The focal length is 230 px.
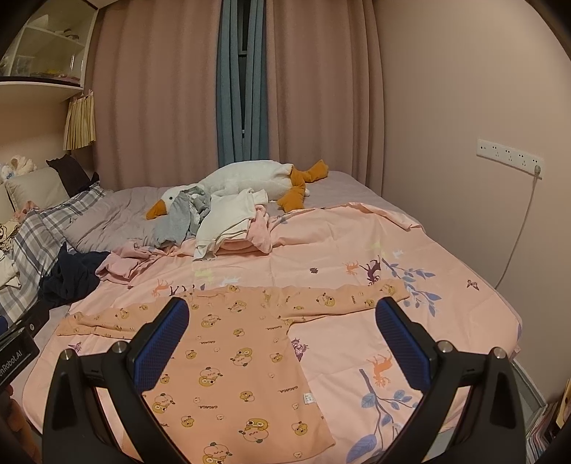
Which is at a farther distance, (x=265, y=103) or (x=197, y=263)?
(x=265, y=103)

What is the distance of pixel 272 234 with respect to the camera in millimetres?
833

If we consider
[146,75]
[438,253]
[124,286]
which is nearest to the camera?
[124,286]

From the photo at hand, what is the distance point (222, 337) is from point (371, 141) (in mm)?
1694

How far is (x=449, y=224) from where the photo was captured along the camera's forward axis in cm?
106.8

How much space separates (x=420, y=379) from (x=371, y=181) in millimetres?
1823

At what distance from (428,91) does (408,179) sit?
2.158 feet

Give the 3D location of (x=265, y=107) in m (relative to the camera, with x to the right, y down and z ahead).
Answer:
(-0.135, -0.854, 1.362)

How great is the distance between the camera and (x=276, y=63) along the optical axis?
1.239 metres

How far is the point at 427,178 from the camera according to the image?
1.213 metres

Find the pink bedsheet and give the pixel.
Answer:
[357, 252]

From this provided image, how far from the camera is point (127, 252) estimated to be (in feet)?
2.222

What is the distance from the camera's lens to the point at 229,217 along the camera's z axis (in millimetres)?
761

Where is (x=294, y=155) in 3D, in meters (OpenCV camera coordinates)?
(0.064, -0.545, 1.538)

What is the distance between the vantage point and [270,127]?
4.638 feet

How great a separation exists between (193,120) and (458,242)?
185.9 cm

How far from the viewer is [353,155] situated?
63.56 inches

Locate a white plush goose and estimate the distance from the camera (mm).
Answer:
(255, 179), 1060 mm

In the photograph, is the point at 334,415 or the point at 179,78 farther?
the point at 179,78

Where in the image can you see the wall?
[466,106]
